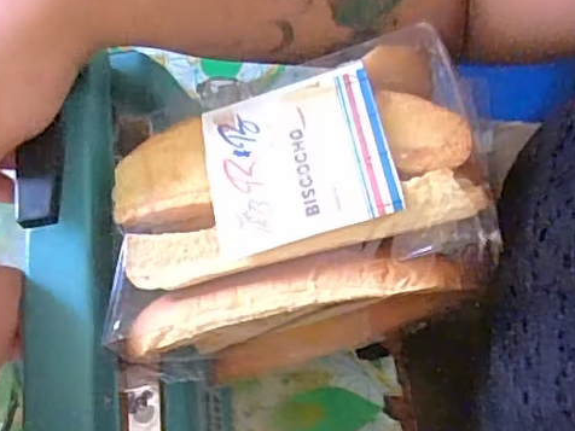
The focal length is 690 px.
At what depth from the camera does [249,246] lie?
0.889 feet

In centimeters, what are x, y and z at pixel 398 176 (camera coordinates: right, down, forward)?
(4.3, -1.5, 26.3)

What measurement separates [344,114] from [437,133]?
1.50 inches

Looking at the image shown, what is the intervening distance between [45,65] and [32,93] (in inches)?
0.49

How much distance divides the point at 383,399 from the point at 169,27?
0.229 metres

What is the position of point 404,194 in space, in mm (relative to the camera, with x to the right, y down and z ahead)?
(44, -8, 261)

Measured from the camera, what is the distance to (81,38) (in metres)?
0.279

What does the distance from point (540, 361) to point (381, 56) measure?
0.146 metres

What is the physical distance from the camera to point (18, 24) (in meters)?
0.269

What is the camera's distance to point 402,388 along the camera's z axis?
38.6cm

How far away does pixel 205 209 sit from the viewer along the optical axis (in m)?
0.283

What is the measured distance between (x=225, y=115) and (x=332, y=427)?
0.624 ft

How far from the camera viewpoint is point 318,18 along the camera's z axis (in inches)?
12.09

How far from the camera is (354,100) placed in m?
0.281

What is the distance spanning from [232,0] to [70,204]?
0.382 ft

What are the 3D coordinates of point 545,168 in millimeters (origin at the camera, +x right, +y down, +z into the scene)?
(101, -18, 269)

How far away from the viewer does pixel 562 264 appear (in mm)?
239

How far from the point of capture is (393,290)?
0.263 meters
